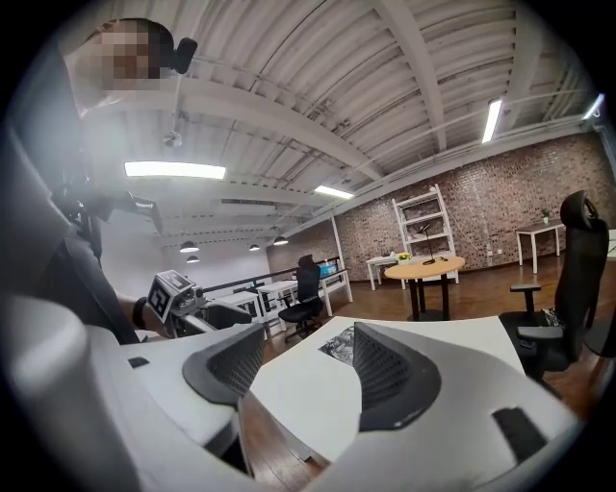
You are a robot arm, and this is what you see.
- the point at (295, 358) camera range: 0.51 m
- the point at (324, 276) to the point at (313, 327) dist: 0.98 m
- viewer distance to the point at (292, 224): 5.89 m
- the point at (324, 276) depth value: 2.71 m
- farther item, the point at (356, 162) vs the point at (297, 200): the point at (297, 200)
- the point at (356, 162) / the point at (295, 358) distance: 2.94 m
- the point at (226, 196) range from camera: 2.54 m
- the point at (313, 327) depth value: 2.02 m
